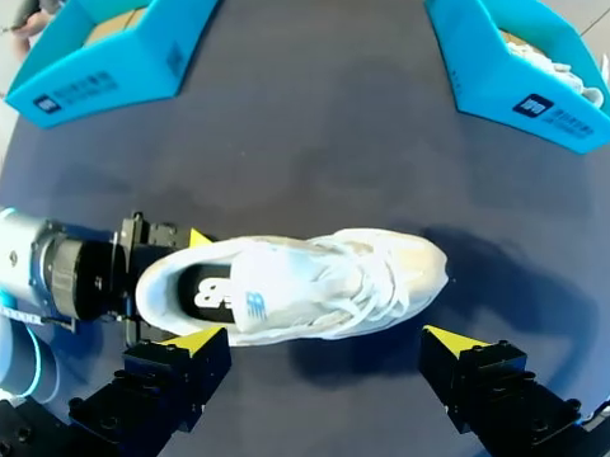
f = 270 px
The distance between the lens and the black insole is 23 cm.
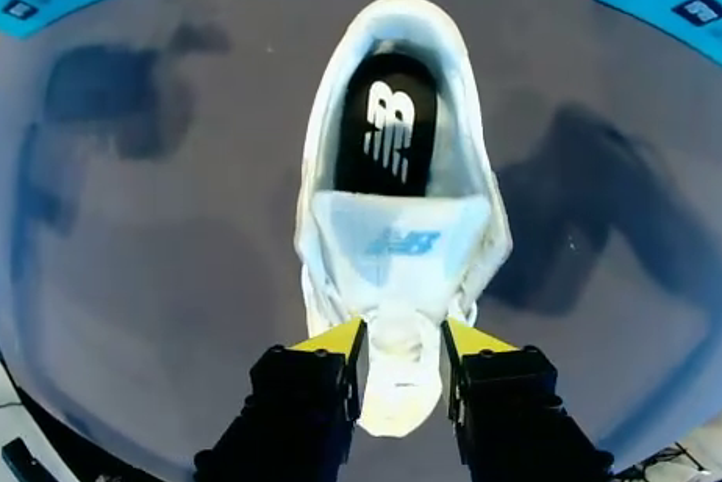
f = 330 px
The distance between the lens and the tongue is 12 cm.
